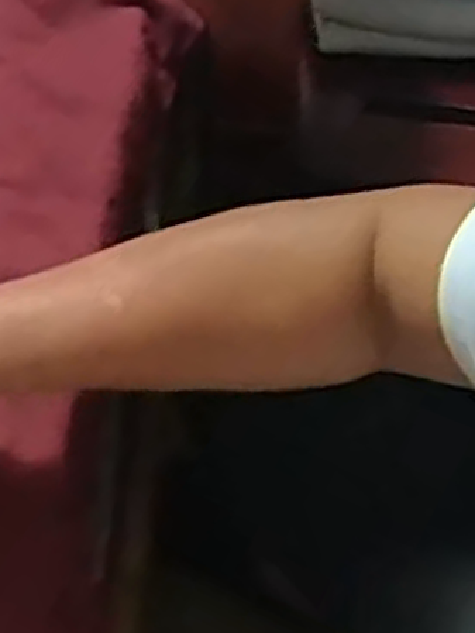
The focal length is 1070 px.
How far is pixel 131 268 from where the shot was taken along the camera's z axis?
46.2 centimetres

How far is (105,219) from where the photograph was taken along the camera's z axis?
593 mm

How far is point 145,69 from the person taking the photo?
0.649 metres

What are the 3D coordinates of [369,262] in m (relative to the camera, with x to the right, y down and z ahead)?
(0.056, -0.023, 0.455)

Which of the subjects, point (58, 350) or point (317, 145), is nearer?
point (58, 350)

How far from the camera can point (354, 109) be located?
29.97 inches

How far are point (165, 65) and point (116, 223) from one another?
13.2 cm

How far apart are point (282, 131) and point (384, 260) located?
9.82 inches

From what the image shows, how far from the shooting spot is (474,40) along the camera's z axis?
29.90 inches

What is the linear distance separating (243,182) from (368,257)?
0.868 ft

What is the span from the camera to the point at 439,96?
77.2 cm

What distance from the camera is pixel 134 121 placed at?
2.054 feet

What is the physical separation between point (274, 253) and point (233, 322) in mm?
34

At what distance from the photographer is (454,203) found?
46.1 centimetres

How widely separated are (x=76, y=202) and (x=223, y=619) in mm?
444

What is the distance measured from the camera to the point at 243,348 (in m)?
0.465

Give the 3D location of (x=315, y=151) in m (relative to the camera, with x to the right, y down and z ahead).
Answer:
(0.052, -0.111, 0.713)

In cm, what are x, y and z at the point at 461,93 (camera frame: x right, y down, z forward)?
(16.4, -16.3, 77.5)

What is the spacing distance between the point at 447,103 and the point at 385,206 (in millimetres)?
334
